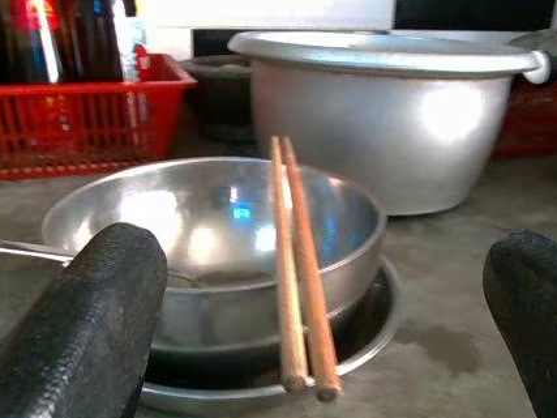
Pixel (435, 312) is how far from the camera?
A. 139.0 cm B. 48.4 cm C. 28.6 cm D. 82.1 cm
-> C
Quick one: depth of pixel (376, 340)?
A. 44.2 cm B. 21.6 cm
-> B
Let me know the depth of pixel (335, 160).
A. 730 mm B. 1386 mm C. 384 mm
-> C
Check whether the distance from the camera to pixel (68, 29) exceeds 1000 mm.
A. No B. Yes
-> A
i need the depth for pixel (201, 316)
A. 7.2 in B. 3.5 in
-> A
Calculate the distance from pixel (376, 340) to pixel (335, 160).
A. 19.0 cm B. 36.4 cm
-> A
